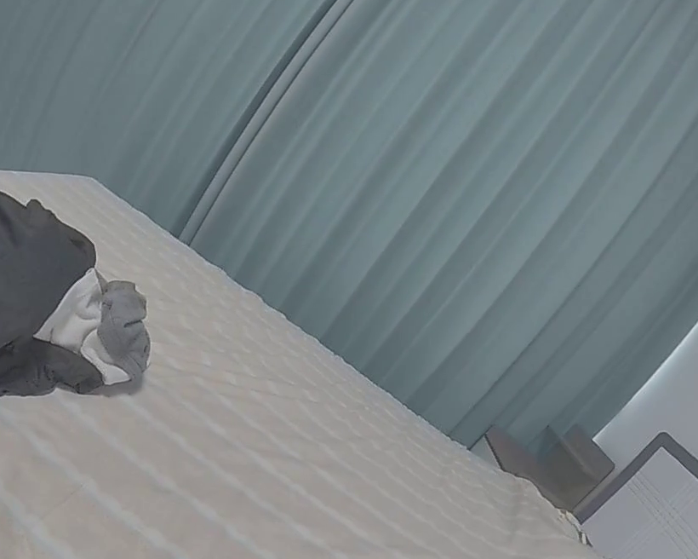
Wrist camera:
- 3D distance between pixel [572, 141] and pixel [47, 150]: 1.96 m
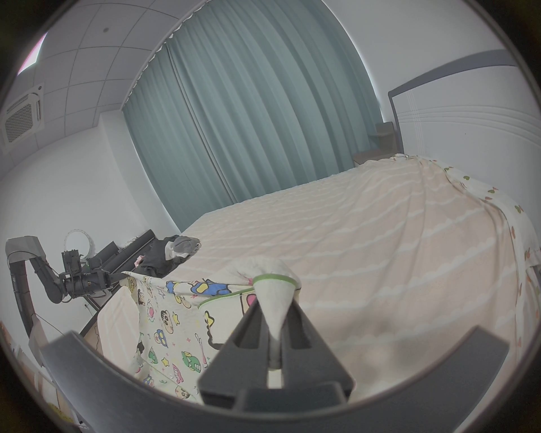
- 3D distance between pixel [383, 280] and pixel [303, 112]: 1.34 m
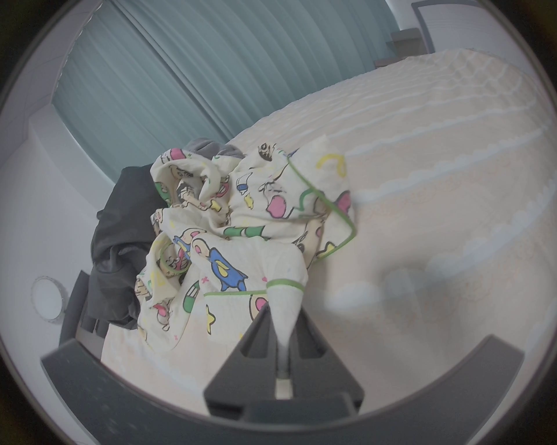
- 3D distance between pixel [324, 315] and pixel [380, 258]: 0.05 m
